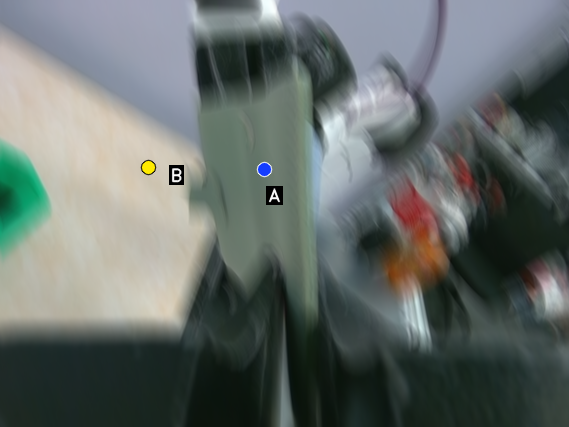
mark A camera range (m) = 0.125
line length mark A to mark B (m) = 0.683
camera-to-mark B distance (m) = 0.753
